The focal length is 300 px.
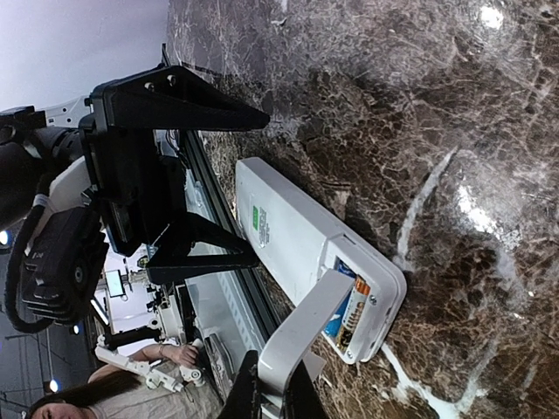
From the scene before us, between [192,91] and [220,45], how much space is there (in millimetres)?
109

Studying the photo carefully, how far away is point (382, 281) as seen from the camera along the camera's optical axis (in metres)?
0.10

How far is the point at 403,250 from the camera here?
103 mm

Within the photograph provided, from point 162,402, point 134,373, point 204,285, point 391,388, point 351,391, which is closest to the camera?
point 391,388

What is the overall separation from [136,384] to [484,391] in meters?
1.02

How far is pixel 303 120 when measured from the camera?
14.7cm

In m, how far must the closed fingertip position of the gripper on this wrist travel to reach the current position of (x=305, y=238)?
0.06

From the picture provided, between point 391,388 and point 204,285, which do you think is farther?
point 204,285

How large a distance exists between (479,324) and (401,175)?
0.189 feet

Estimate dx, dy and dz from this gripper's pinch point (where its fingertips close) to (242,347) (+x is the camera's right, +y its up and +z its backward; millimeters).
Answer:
(-35, -113, -239)

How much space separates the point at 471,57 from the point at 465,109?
1.6 centimetres

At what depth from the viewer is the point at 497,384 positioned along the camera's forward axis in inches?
2.61

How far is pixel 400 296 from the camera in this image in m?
0.10

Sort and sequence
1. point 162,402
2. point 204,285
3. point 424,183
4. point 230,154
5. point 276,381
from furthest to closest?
point 162,402 → point 204,285 → point 230,154 → point 424,183 → point 276,381

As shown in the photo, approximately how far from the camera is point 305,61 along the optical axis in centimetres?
13.5

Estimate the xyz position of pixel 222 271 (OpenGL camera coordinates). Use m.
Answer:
(-0.033, -0.040, -0.194)

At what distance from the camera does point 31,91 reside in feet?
1.61

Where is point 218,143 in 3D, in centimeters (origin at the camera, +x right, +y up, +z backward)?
(-5.2, 6.5, -28.7)

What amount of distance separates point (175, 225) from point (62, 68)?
0.58 metres

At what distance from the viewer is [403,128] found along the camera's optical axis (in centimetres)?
9.3

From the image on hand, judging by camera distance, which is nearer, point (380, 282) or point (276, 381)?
point (276, 381)

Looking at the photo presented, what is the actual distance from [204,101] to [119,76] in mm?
583

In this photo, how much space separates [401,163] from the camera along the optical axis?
97 mm

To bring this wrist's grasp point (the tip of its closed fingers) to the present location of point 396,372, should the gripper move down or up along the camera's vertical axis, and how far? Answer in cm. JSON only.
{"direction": "down", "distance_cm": 2.0}

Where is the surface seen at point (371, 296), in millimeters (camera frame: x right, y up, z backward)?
(37, -32, -103)

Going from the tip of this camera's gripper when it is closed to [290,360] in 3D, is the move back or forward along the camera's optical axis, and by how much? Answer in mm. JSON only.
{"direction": "back", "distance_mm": 24}

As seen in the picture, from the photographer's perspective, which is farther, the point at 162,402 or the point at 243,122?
the point at 162,402
